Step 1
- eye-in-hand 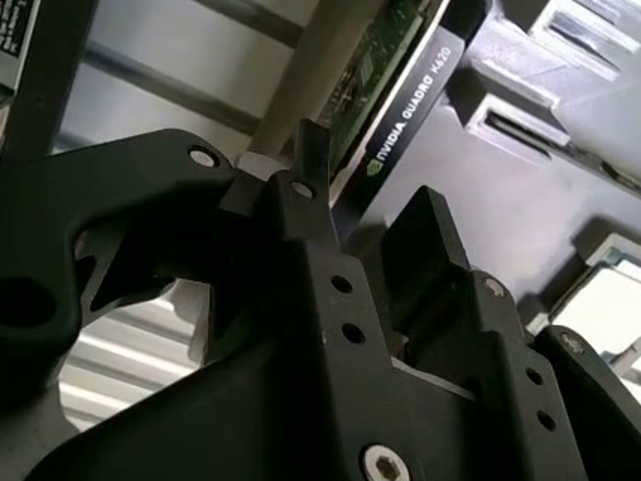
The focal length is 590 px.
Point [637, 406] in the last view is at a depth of 10.0 centimeters.
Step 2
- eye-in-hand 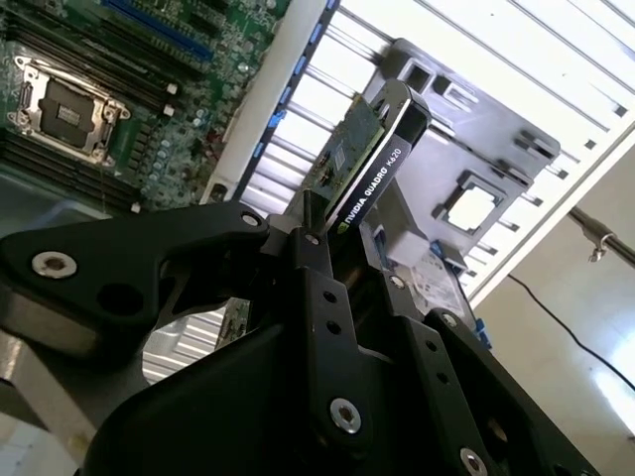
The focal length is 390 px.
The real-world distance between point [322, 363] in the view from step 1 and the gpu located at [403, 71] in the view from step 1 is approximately 8.5 centimeters.
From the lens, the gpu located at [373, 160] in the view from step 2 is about 12.9 centimeters away.
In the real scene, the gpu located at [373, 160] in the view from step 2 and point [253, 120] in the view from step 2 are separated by 12.9 centimeters, point to point.
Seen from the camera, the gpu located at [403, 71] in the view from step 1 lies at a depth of 13.5 centimeters.
